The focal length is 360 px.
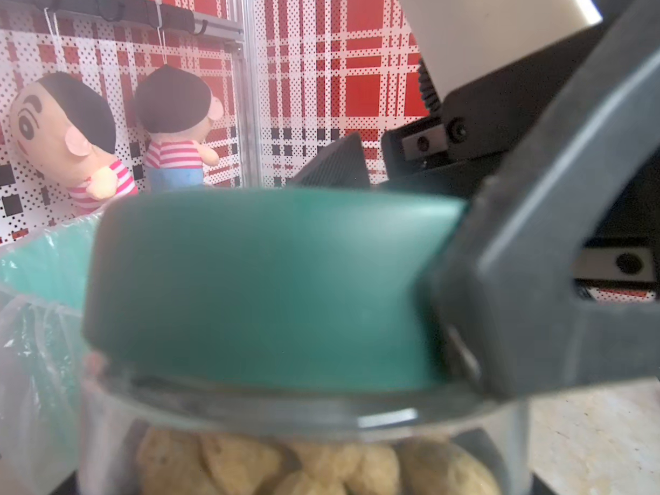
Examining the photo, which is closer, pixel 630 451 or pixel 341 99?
pixel 630 451

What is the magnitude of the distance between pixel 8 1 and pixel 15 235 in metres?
0.239

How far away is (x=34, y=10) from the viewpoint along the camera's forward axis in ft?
1.279

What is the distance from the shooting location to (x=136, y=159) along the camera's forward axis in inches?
22.15

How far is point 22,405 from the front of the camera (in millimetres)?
152

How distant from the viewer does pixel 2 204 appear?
1.298ft

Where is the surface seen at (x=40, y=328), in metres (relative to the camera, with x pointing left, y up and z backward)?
(0.133, -0.035, -0.156)

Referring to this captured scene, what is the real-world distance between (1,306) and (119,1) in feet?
1.470

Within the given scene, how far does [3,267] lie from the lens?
0.666 ft

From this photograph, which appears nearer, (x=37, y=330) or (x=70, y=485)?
(x=70, y=485)

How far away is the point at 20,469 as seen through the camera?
0.153 meters

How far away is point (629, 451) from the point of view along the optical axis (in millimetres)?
418

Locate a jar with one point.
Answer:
(301, 486)

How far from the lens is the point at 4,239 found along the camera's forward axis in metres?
0.402

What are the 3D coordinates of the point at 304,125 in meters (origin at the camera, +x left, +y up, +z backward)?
(0.059, 0.245, -0.776)

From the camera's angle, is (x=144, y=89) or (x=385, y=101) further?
(x=385, y=101)

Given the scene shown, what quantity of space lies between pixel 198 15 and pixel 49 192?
0.360 meters

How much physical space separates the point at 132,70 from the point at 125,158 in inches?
4.93
